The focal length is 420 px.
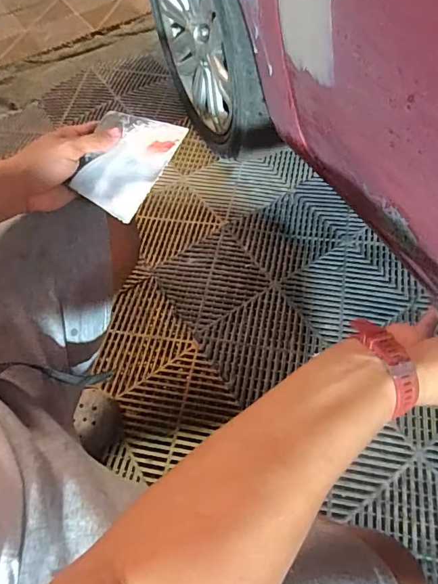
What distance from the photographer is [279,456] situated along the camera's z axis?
277 mm

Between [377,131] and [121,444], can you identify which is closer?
[377,131]

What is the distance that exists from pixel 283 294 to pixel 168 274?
256 mm

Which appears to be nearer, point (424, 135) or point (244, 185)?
point (424, 135)

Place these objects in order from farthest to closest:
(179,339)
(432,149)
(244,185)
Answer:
(244,185), (179,339), (432,149)

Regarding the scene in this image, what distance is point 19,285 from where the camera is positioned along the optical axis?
49.1cm

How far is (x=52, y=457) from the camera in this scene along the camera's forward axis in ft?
1.47

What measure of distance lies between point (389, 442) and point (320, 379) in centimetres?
48.4

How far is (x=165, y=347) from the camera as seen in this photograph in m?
0.85

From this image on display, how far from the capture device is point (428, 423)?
708 mm

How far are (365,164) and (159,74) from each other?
3.294ft

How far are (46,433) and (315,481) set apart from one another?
0.30 meters

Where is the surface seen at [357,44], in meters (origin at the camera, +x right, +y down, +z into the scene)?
(0.146, -0.259, 0.400)

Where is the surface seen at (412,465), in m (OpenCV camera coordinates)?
(0.322, 0.278, 0.681)

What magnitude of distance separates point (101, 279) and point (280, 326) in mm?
429

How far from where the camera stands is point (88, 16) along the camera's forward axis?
5.420 feet

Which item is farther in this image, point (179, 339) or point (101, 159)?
point (179, 339)

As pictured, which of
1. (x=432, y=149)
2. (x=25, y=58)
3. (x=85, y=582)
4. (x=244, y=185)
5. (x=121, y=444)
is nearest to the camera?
(x=85, y=582)

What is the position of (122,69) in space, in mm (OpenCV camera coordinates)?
(-294, -713, 1297)

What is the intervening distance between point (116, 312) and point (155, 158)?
1.576 ft

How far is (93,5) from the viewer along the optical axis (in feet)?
5.39

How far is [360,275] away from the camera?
34.10 inches

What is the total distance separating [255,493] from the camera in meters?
0.27
